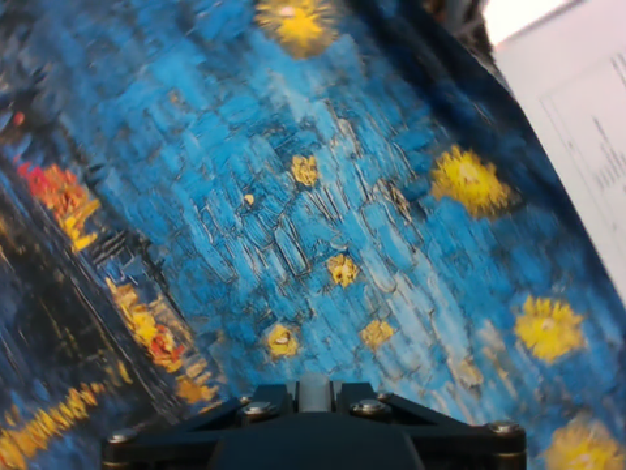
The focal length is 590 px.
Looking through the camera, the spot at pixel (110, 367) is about 18.6 inches away.
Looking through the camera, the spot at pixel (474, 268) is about 17.2 inches away.
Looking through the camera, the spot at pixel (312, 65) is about 17.5 inches away.
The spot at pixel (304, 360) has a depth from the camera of 17.9 inches.
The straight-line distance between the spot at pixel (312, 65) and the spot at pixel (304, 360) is 8.9 inches.
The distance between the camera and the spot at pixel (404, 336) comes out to 17.5 inches.
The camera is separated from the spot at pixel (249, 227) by 18.0 inches.
